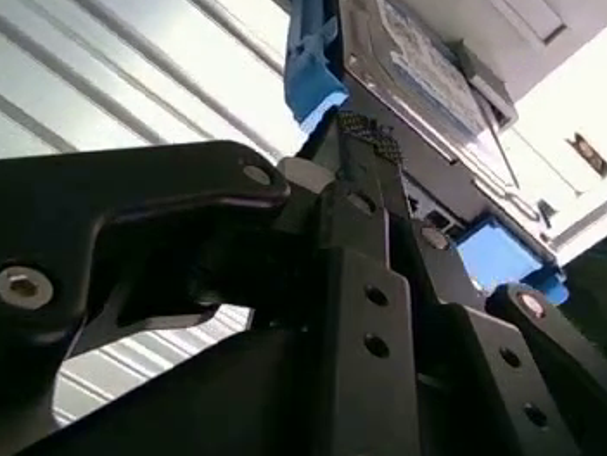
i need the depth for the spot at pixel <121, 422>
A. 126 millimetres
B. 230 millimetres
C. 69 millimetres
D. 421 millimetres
C. 69 millimetres
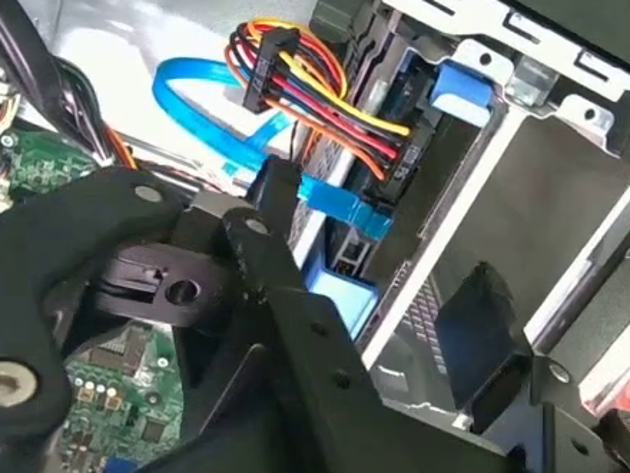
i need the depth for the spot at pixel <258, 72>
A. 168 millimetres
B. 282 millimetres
A. 168 millimetres
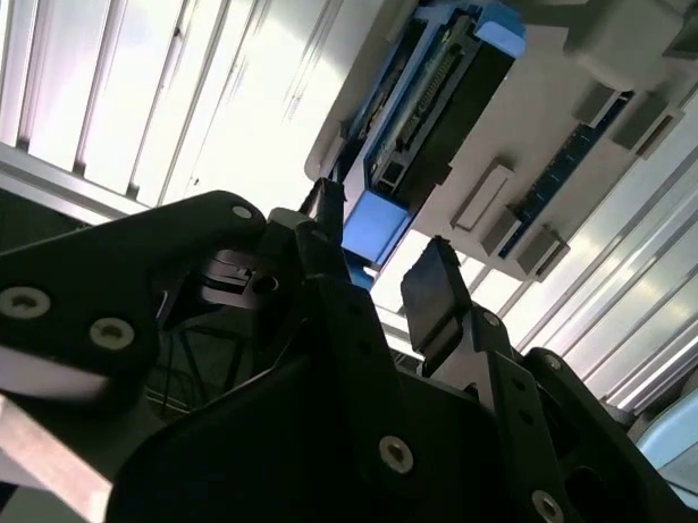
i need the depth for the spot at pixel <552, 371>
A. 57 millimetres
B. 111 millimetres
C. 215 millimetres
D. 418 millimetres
B. 111 millimetres
